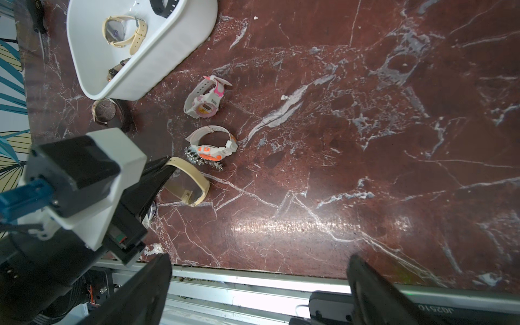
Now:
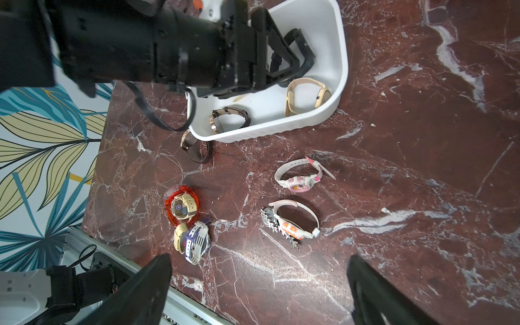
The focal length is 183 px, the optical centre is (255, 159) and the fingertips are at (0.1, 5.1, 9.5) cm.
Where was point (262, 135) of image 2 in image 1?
[164, 74]
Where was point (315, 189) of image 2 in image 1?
[224, 108]
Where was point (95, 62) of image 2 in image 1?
out of view
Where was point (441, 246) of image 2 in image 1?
[333, 107]
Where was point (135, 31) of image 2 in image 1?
out of view
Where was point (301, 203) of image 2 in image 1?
[213, 125]
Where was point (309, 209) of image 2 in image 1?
[222, 128]
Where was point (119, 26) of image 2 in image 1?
out of view
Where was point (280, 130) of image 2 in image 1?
[175, 60]
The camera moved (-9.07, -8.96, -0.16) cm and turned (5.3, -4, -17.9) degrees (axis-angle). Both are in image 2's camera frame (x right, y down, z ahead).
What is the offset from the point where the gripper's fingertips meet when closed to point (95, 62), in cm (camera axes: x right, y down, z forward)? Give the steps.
Same point in image 1: out of view, so can't triangulate
Depth by eye ≈ 12.6 cm
Right of the camera ≈ -11.0 cm
Down from the camera ≈ -6.3 cm
From the fingertips = (right, down, depth) - fingertips = (-11.0, -6.3, 12.6) - (0.1, 5.1, 9.5) = (-11.1, -11.4, 3.1) cm
Between the fingers? no
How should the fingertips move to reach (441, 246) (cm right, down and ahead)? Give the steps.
Same point in image 1: (333, 107)
Lens distortion: small, but non-square pixels can throw off triangulation
Depth by eye ≈ 19.2 cm
Right of the camera ≈ 19.6 cm
Down from the camera ≈ 8.5 cm
From the fingertips = (right, down, depth) - fingertips = (19.6, 8.5, 19.2) - (0.1, 5.1, 9.5) = (19.5, 3.4, 9.7) cm
Between the fingers? no
